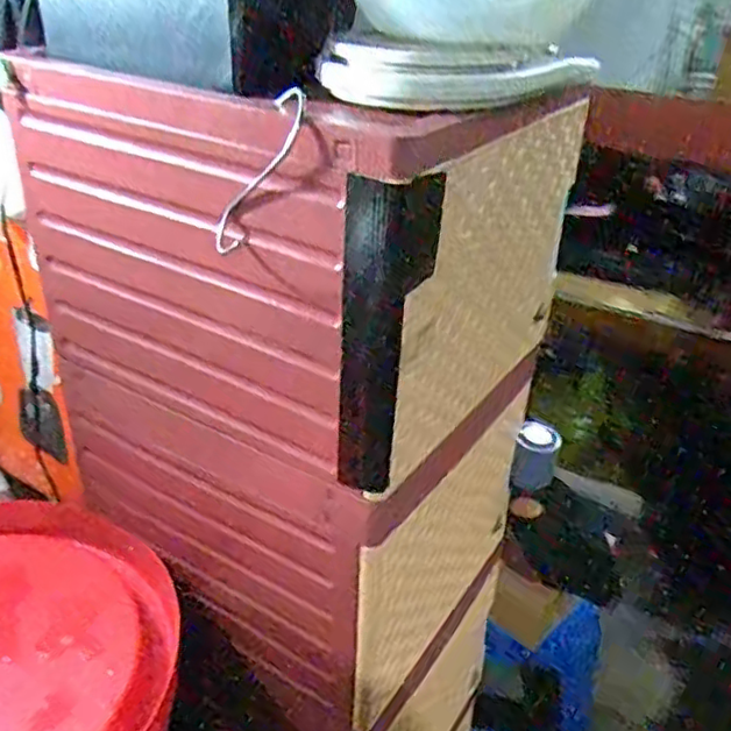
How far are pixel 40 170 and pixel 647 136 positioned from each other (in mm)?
1723

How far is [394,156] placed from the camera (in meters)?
0.427

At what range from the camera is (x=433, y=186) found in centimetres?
45.7

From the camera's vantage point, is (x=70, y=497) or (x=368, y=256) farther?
(x=70, y=497)

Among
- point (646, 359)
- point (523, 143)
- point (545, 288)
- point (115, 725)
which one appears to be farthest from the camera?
point (646, 359)

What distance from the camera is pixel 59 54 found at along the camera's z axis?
0.605 m

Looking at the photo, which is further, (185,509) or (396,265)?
(185,509)

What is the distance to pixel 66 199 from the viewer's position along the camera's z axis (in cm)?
65.3

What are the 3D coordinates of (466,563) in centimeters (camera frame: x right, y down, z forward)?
(11.0, 21.6, 79.4)

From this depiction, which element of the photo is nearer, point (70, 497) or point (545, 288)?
point (545, 288)

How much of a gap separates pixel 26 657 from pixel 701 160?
6.325 feet

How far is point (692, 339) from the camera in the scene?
78.28 inches

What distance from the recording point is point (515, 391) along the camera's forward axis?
2.479ft

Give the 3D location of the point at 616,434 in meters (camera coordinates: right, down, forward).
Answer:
(0.690, 0.190, 2.005)

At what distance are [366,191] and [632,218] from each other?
178.3 centimetres

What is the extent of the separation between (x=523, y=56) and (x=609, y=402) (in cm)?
164.7

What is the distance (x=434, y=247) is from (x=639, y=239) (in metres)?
1.714

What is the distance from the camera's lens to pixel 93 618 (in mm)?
721

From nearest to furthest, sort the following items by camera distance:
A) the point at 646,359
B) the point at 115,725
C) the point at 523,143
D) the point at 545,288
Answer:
the point at 523,143 < the point at 115,725 < the point at 545,288 < the point at 646,359

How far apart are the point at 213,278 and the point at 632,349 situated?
4.722 feet

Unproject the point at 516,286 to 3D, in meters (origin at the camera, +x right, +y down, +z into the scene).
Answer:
(0.136, -0.071, 0.659)

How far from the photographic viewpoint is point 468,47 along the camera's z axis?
0.469m

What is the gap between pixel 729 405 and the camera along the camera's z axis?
196.2 cm
